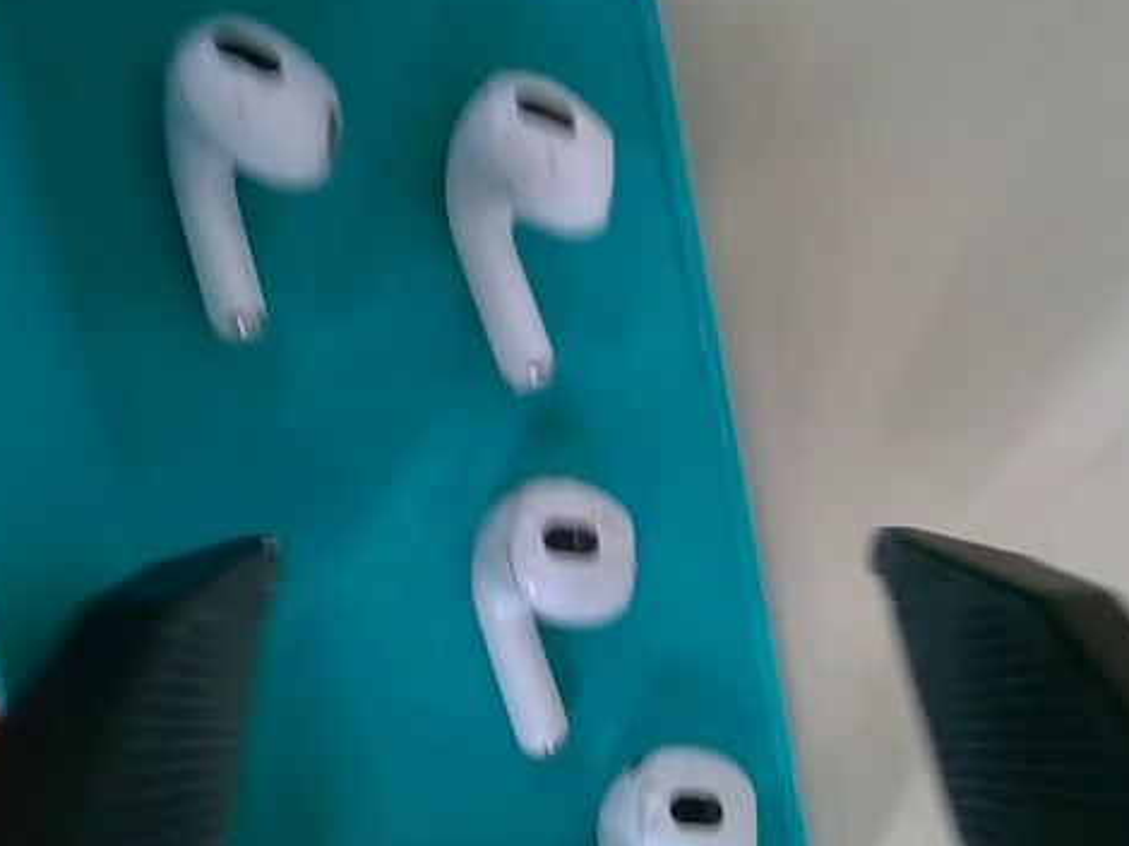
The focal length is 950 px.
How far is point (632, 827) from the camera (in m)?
0.130
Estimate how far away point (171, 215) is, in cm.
11.6
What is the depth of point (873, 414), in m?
0.126
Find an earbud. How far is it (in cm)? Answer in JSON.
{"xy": [532, 155], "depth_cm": 10.9}
